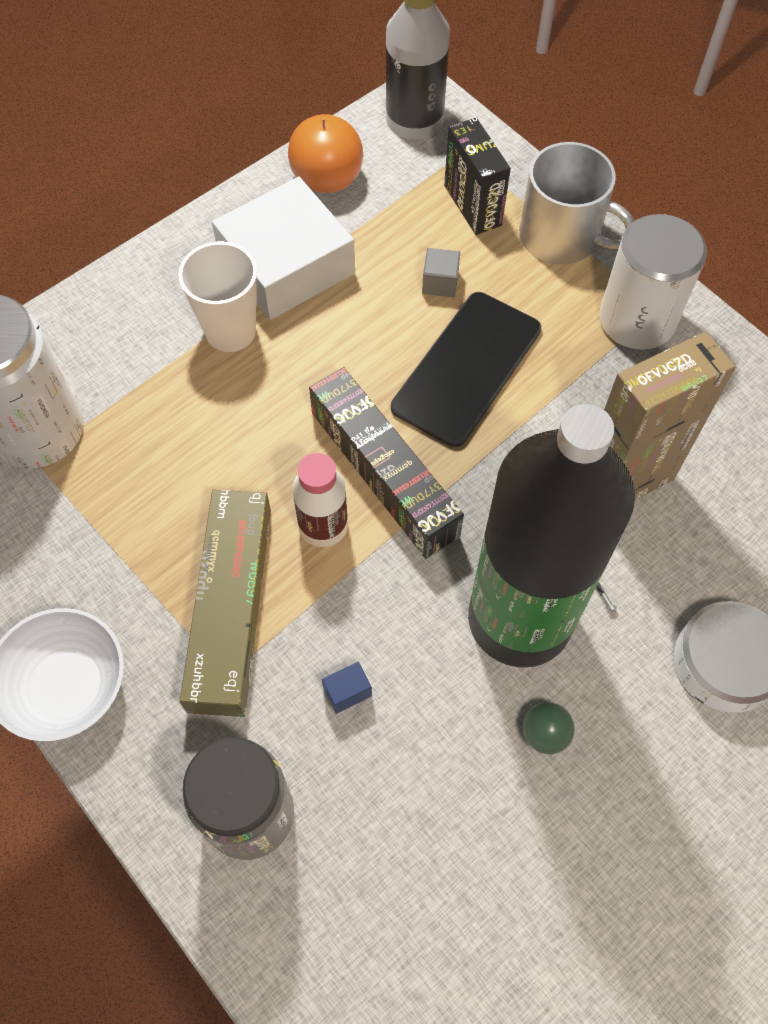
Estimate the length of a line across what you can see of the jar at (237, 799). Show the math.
Actual size ~ 6.9 cm
Edges: (202, 833), (277, 762)
Apparent size = sqrt((277 - 202)**2 + (833 - 762)**2) = 103 px
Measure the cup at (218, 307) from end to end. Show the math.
Actual size ~ 9.8 cm
Edges: (218, 242), (218, 349)
Apparent size = 349 - 242 = 107 px
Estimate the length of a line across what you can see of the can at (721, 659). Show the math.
Actual size ~ 8.5 cm
Edges: (721, 602), (721, 710)
Apparent size = 710 - 602 = 108 px
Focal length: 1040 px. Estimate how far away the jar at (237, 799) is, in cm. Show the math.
Depth = focal length * actual size / apparent size = 1040 * 6.9 / 103 = 69.7 cm
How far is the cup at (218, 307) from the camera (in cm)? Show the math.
Depth = focal length * actual size / apparent size = 1040 * 9.8 / 107 = 95.3 cm
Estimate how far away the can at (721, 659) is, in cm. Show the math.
Depth = focal length * actual size / apparent size = 1040 * 8.5 / 108 = 81.9 cm
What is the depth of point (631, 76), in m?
2.410
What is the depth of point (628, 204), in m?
2.241
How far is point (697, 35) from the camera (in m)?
2.470
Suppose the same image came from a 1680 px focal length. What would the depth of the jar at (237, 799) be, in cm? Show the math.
Depth = focal length * actual size / apparent size = 1680 * 6.9 / 103 = 112.5 cm
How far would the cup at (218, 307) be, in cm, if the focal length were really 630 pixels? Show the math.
Depth = focal length * actual size / apparent size = 630 * 9.8 / 107 = 57.7 cm
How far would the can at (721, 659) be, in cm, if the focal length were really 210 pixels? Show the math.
Depth = focal length * actual size / apparent size = 210 * 8.5 / 108 = 16.5 cm
